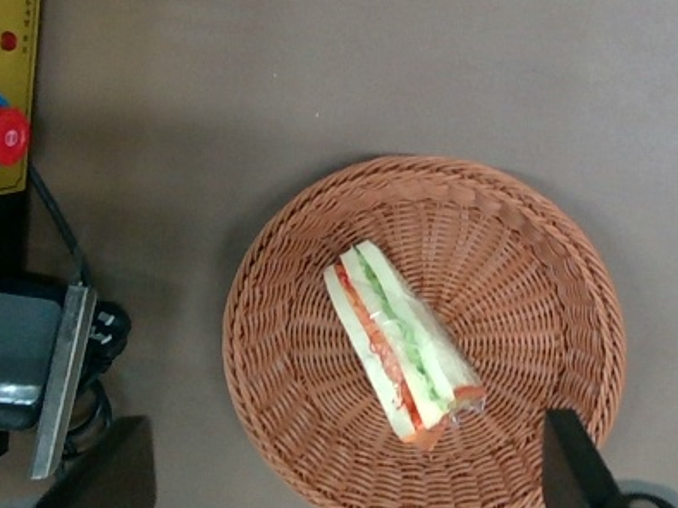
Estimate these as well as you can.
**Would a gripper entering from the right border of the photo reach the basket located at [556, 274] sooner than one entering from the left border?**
yes

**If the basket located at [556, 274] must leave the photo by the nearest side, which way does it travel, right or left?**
right

